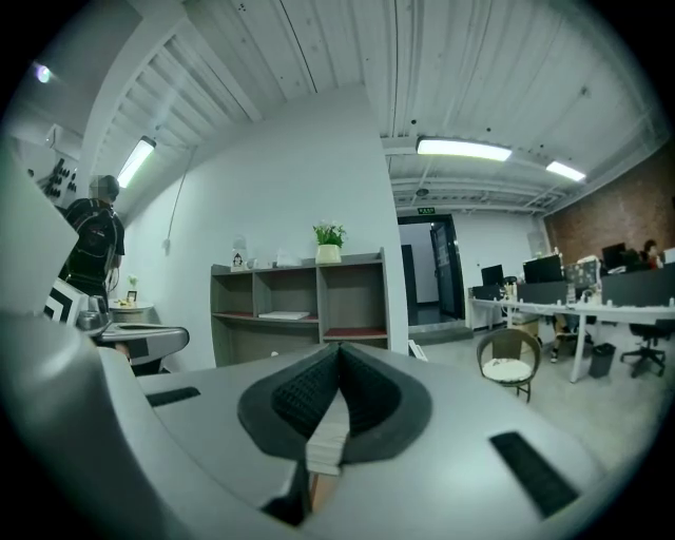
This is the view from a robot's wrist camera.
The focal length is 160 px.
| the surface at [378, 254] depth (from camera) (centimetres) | 68.5 |
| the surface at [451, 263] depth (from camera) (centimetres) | 313.0 |
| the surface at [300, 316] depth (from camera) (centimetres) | 61.7 |
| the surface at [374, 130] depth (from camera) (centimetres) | 79.1 |
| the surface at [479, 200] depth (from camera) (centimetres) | 268.1 |
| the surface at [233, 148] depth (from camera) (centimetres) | 102.4 |
